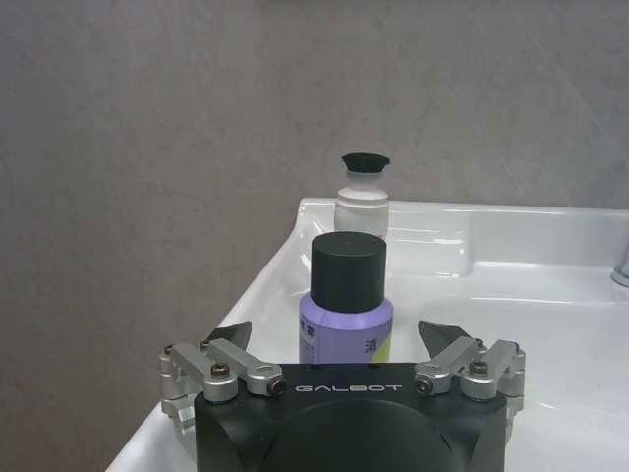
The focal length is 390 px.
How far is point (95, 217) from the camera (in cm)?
59.7
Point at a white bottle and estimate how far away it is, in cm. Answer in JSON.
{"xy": [361, 208], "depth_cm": 27.1}
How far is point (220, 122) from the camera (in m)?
0.511
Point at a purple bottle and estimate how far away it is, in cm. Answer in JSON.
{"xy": [346, 314], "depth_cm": 15.9}
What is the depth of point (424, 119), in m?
0.468
